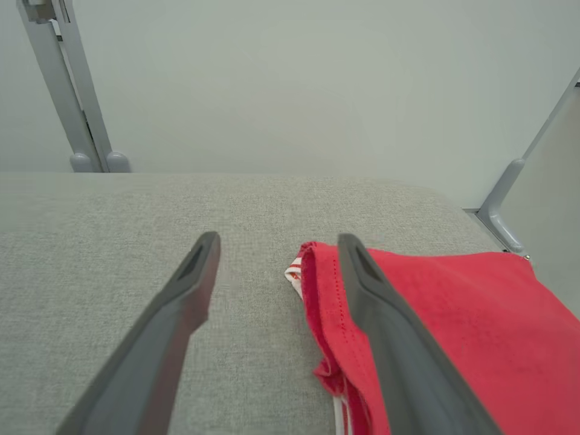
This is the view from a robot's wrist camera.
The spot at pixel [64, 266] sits 20 centimeters from the camera.
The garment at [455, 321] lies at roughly 18 centimeters from the camera.
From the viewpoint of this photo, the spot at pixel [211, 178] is 34 centimeters away.
